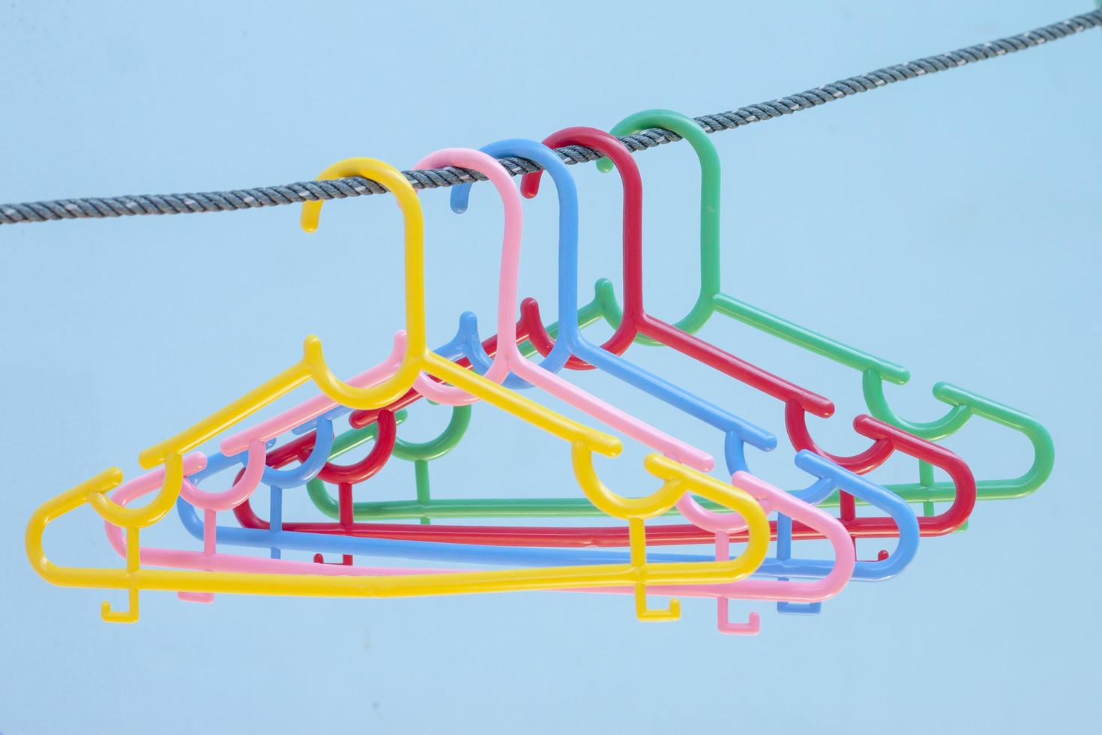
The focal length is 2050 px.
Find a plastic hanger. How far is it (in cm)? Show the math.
Location: (384, 396)
Edge pixels: (49, 500), (759, 506)
Size in pixels = √((759 - 49)² + (506 - 500)²) = 710 px
Physical size ≈ 35.0 cm
Distance from the camera = focal length × physical size / size in pixels = 2050 × 35.0 / 710 = 101.1 cm
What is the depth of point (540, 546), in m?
1.180
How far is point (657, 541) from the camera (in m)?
1.172
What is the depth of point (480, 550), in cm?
114.1
